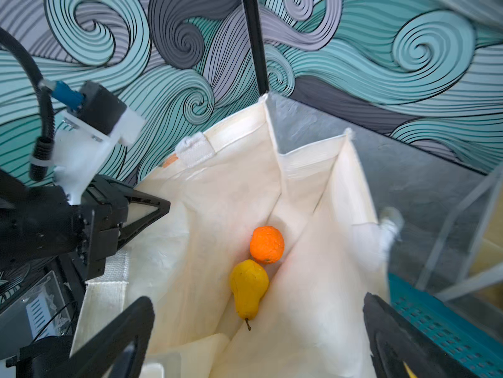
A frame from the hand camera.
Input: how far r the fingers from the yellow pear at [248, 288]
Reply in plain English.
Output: The yellow pear at [248, 288] is located 27.1 cm from the end effector's fingertips.
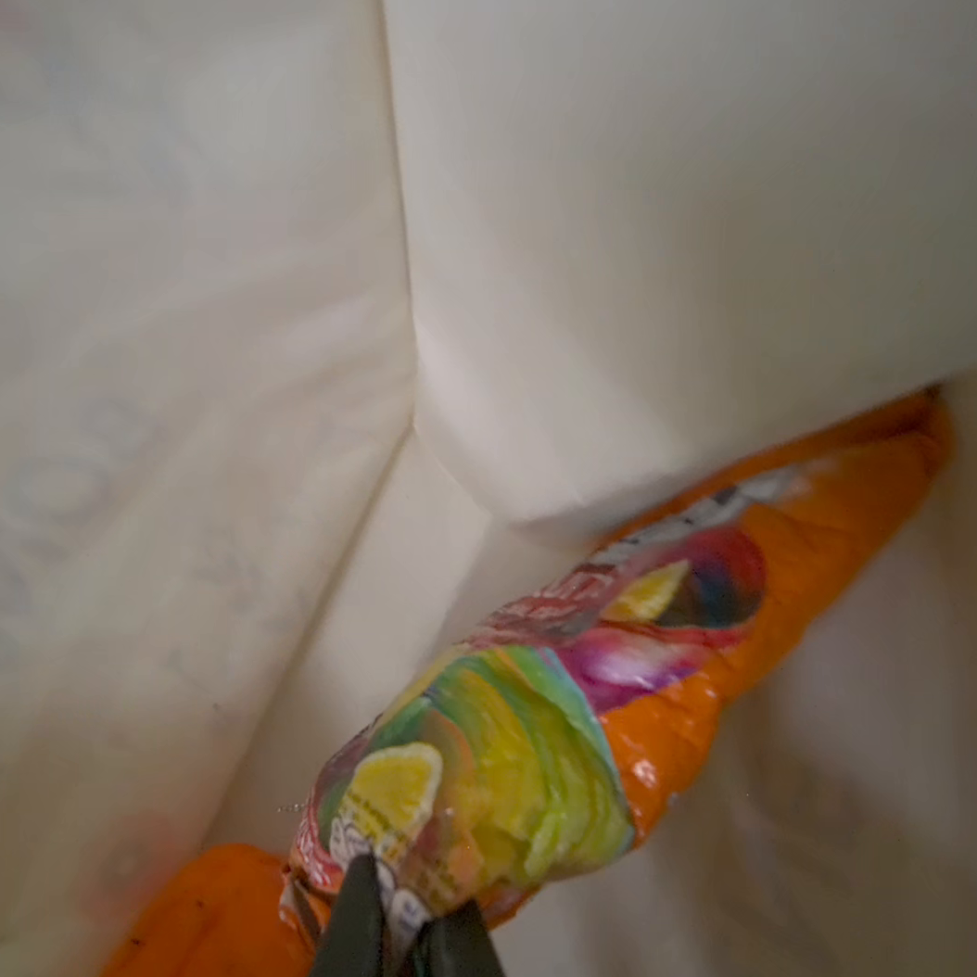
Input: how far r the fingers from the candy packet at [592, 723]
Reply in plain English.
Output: The candy packet at [592, 723] is located 3.8 cm from the end effector's fingertips.
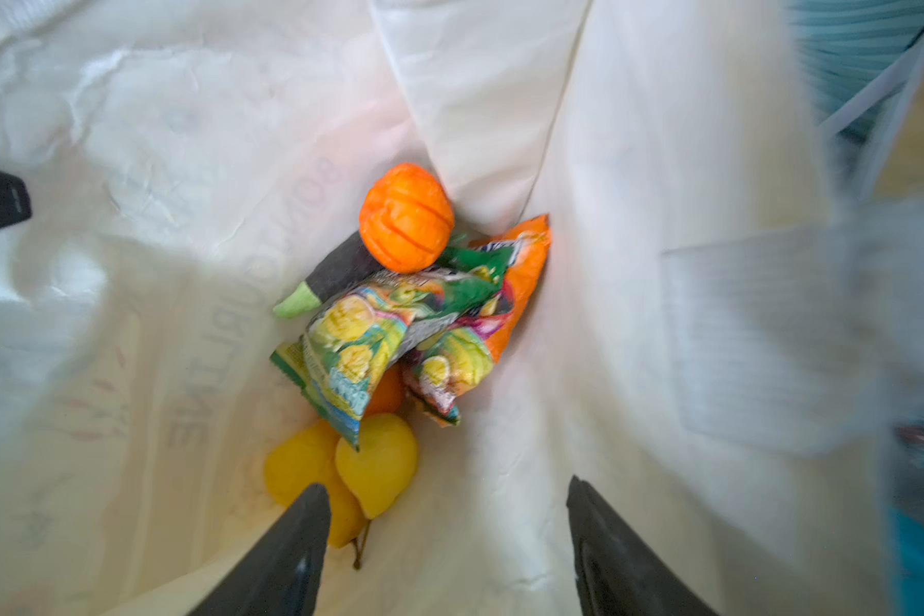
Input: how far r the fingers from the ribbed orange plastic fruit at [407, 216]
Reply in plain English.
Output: The ribbed orange plastic fruit at [407, 216] is located 16.6 cm from the end effector's fingertips.
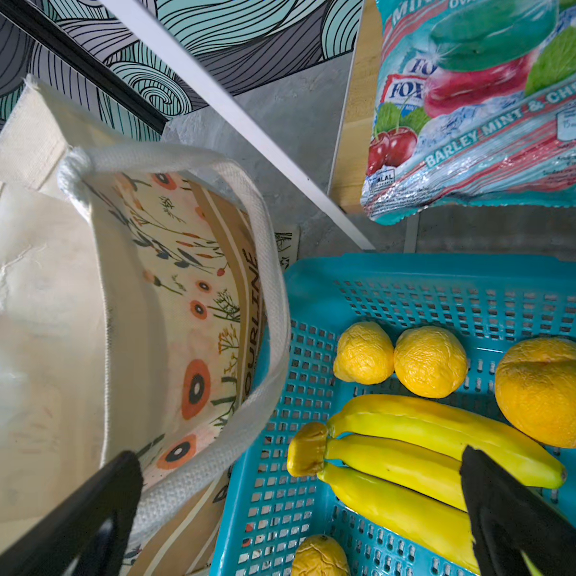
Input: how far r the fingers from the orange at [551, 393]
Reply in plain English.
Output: The orange at [551, 393] is located 18.7 cm from the end effector's fingertips.
